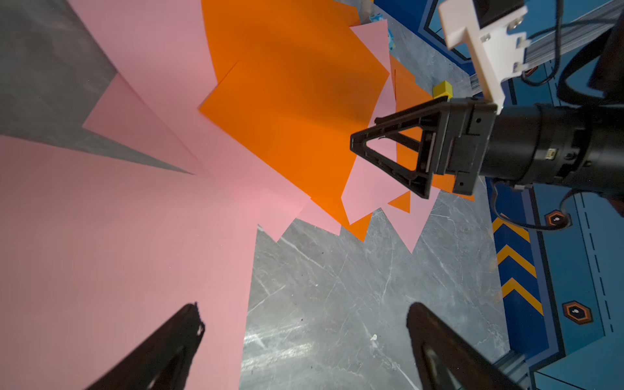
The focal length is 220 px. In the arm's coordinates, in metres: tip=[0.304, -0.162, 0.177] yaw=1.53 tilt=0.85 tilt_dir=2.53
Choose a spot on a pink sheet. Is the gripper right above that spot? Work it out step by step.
Pink sheet: pixel (118, 248)
Spot straight below the gripper: (224, 273)
Error right in the picture ≈ -0.089 m
Error up in the picture ≈ 0.024 m
Picture right, in the arm's axes = (cos(yaw), sin(yaw)) = (cos(1.53), sin(1.53)) = (0.041, 0.999)
Picture up, in the arm's axes = (-sin(yaw), cos(yaw)) = (-0.999, 0.041)
Move = error right × picture right + error up × picture up = -0.089 × (0.041, 0.999) + 0.024 × (-0.999, 0.041) = (-0.028, -0.088) m
Target = tip + move = (0.304, -0.162) + (-0.028, -0.088) = (0.276, -0.250) m
Distance to move = √((-0.028)² + (-0.088)²) = 0.092 m
Lined up (within 0.02 m)? 0.092 ≥ 0.02, so no
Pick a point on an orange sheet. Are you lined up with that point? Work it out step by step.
Orange sheet: pixel (295, 96)
Spot straight below the gripper: (224, 273)
Error right in the picture ≈ 0.079 m
Error up in the picture ≈ 0.218 m
Picture right, in the arm's axes = (cos(yaw), sin(yaw)) = (cos(1.53), sin(1.53)) = (0.041, 0.999)
Picture up, in the arm's axes = (-sin(yaw), cos(yaw)) = (-0.999, 0.041)
Move = error right × picture right + error up × picture up = 0.079 × (0.041, 0.999) + 0.218 × (-0.999, 0.041) = (-0.215, 0.088) m
Target = tip + move = (0.304, -0.162) + (-0.215, 0.088) = (0.089, -0.074) m
Distance to move = √((-0.215)² + 0.088²) = 0.232 m
Lined up (within 0.02 m)? 0.232 ≥ 0.02, so no
